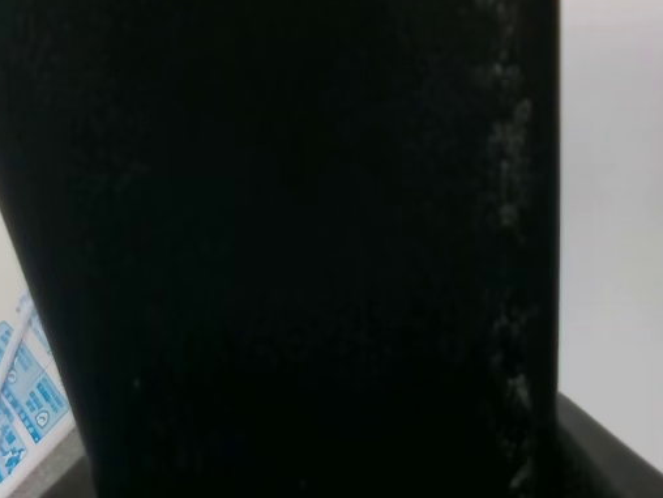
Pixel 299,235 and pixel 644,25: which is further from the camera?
pixel 644,25
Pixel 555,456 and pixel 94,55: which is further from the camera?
pixel 555,456
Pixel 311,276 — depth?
approximately 8.5cm
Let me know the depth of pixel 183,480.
approximately 9.0cm
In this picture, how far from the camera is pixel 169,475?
approximately 9.0cm
